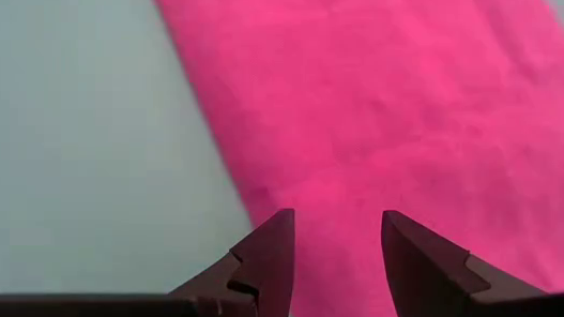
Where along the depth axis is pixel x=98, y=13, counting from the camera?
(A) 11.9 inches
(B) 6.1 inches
B
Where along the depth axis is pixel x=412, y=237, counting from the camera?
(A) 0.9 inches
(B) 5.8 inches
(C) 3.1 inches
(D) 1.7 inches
C
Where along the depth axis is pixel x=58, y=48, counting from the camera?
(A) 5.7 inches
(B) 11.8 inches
A
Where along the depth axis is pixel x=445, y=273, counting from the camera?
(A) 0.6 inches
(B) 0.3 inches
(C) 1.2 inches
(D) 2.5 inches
D
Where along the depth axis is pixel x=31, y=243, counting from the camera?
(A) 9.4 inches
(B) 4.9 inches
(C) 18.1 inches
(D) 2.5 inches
B
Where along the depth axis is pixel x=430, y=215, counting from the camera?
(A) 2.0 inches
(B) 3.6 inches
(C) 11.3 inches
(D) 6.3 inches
D
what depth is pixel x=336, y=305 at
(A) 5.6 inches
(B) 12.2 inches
A
